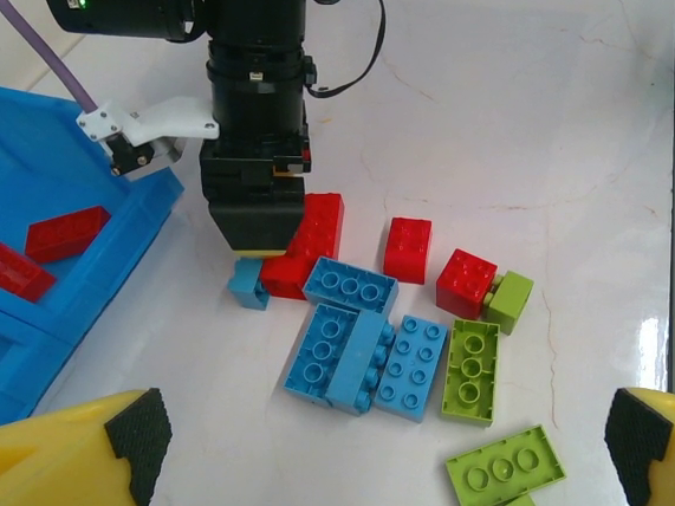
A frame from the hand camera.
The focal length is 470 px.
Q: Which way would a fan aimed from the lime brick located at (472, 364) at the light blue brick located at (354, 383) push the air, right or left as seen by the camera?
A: left
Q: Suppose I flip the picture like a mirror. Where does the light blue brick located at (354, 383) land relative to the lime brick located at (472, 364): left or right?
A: right
